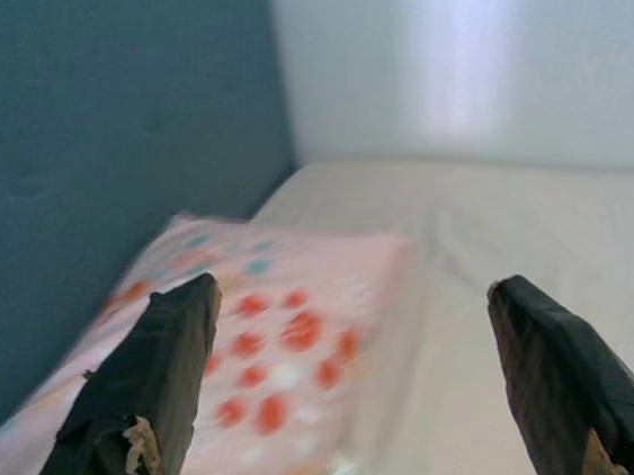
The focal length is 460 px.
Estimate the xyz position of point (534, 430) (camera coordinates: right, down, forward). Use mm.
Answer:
(40, 35, 85)

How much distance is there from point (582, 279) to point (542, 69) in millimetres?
422

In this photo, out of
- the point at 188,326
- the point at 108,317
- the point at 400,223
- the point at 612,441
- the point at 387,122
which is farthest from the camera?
the point at 387,122

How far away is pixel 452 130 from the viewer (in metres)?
0.937

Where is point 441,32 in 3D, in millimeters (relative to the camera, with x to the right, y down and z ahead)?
(233, -384, 855)

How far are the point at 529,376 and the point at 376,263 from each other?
0.466 metres

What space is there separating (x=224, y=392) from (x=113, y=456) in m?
0.336

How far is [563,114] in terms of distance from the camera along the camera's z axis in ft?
2.822

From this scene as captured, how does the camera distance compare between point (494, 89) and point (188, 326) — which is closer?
point (188, 326)

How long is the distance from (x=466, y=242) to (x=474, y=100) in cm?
32.2

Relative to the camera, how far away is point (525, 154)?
916 millimetres

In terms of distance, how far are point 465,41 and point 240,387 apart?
2.487 ft

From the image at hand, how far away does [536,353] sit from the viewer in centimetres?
8.4

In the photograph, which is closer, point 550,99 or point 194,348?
point 194,348

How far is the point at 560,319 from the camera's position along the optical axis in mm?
82

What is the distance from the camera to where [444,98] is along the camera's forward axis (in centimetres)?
91.1

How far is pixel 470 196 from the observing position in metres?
0.841

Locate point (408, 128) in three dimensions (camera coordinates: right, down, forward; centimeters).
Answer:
(19.1, -22.9, 96.4)

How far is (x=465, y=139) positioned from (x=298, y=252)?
56.2 cm

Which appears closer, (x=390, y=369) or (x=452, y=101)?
(x=390, y=369)

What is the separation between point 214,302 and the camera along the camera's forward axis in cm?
10.3

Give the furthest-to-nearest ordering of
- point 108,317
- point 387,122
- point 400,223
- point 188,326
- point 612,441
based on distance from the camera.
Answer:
point 387,122 > point 400,223 > point 108,317 > point 188,326 > point 612,441

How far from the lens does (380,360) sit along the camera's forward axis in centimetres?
56.0
